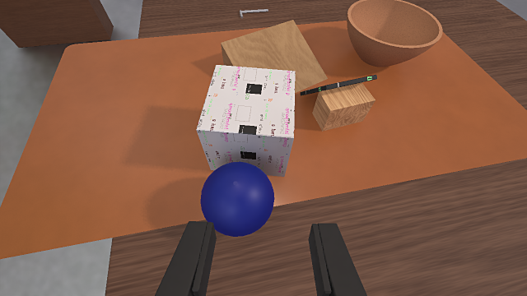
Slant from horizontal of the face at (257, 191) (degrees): 34 deg
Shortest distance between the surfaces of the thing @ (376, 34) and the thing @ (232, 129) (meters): 0.14 meters
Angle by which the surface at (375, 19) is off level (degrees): 58 deg
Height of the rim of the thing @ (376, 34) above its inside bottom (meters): 0.06 meters
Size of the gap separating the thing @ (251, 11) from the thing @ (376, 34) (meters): 0.16 meters
